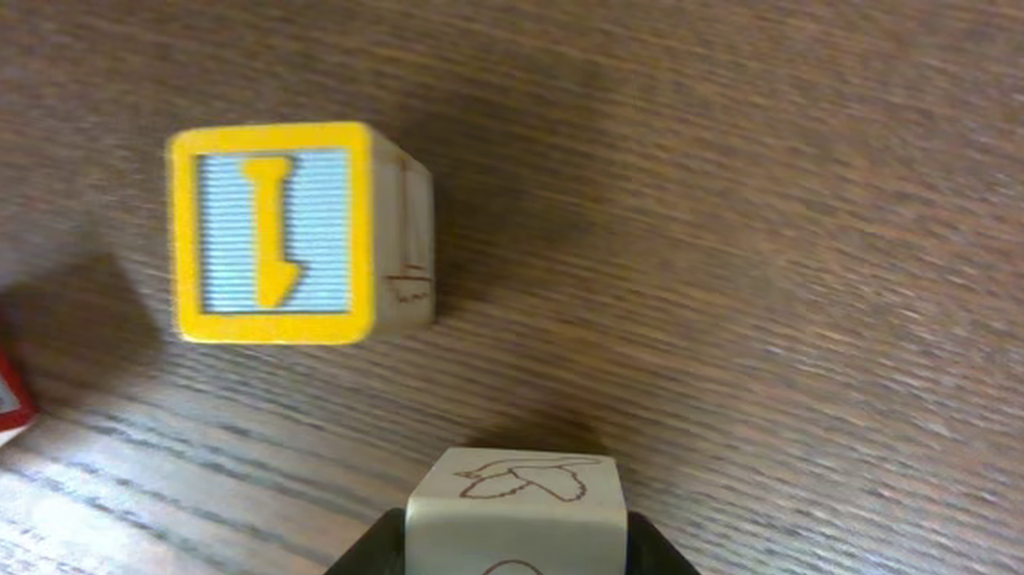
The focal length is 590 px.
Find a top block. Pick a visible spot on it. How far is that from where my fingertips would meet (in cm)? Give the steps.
Where the fingertips would meet: at (509, 541), depth ≈ 9.5 cm
Top block: at (300, 198), depth ≈ 8.0 cm
Forward = object depth − fingertip depth = 8.0 − 9.5 = -1.5 cm
Right of the fingertips ≈ -2.8 cm
Down from the fingertips ≈ -5.2 cm
Distance = √(forward² + right² + down²) = √((-1.5)² + (-2.8)² + (-5.2)²) = 6.1 cm
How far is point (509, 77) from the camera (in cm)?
10.6
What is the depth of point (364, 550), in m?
0.08
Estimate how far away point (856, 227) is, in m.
0.10
